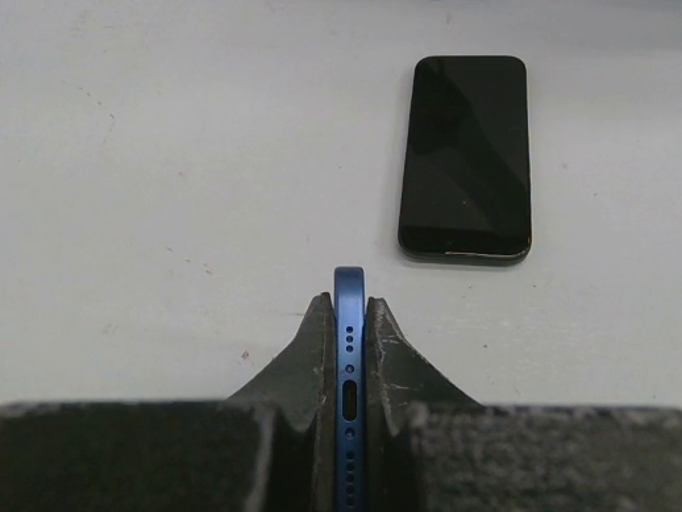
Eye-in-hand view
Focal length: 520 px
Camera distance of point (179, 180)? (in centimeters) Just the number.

34.0

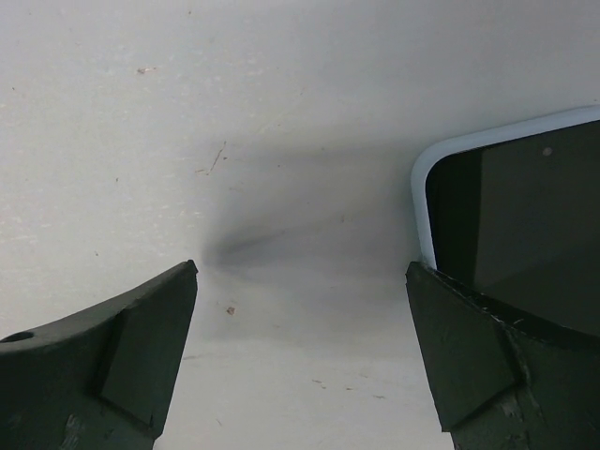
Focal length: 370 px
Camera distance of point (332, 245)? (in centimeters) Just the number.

15.5

